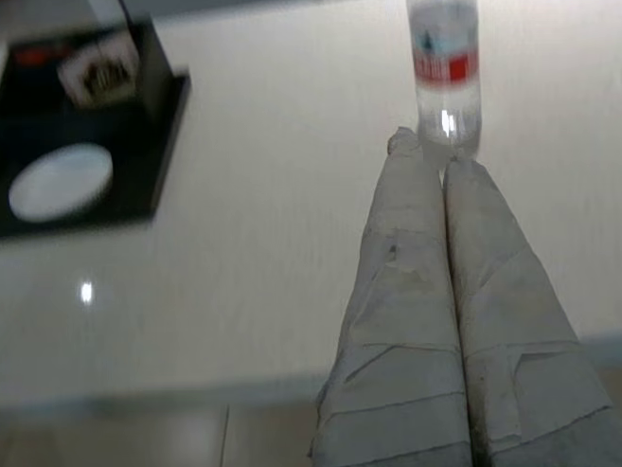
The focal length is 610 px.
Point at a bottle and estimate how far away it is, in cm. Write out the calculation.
Pixel: (445, 43)
Endpoints: (410, 31), (477, 27)
Span in pixels = sqrt((477 - 410)^2 + (31 - 27)^2) = 67 px
Real span ≈ 5.9 cm
Distance from the camera = focal length * real span / span in pixels = 610 * 5.9 / 67 = 53.7 cm
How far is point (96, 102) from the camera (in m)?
0.615
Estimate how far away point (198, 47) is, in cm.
80.4
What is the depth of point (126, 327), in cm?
49.3
